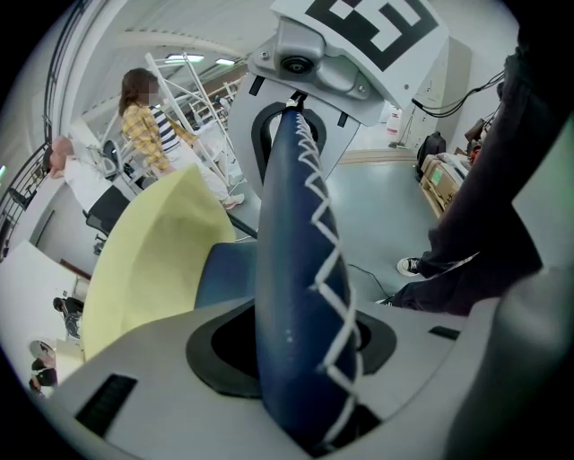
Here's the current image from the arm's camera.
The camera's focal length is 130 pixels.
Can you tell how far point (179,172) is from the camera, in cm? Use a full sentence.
The range from the camera to point (179,172) is 39.8 cm.

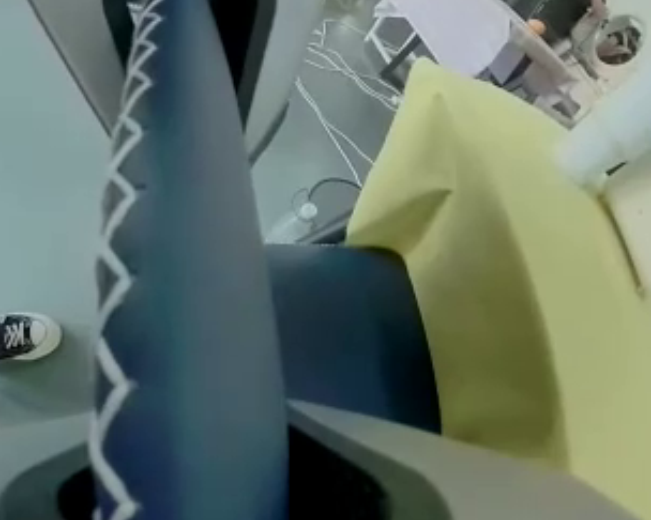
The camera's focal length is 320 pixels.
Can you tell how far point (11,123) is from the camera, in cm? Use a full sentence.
The range from the camera to point (11,123) is 73.0 cm.

